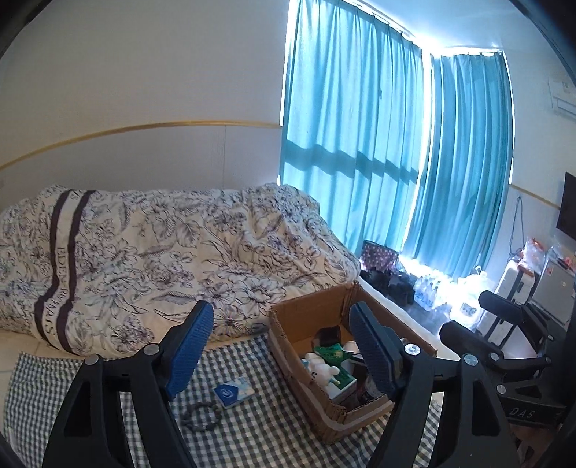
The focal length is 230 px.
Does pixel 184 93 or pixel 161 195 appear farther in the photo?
pixel 184 93

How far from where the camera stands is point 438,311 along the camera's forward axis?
1.539 metres

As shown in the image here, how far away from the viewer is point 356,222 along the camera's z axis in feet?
6.023

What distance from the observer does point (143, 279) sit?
1.798ft

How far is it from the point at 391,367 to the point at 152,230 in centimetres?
77.3

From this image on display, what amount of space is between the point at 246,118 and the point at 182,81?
423 mm

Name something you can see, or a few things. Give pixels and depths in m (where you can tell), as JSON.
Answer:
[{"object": "flowery quilt", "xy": [161, 258], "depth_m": 0.613}, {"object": "dark ring", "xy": [202, 419]}, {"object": "checked cloth", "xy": [253, 434], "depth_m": 0.291}, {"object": "cardboard box", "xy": [308, 383], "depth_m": 0.295}]

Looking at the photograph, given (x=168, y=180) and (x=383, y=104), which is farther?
(x=383, y=104)

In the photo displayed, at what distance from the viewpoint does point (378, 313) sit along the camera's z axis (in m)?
0.450

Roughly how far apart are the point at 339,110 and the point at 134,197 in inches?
54.14

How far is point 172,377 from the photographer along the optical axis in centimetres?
6.1

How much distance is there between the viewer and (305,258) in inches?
25.98

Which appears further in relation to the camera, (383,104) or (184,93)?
(383,104)

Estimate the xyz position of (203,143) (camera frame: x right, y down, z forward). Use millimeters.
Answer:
(-444, -488, 1072)

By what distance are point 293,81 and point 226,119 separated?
0.509 m

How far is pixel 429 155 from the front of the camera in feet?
6.093

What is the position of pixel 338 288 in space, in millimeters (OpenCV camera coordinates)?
(117, 123, 502)

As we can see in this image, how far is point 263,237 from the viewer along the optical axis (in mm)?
701
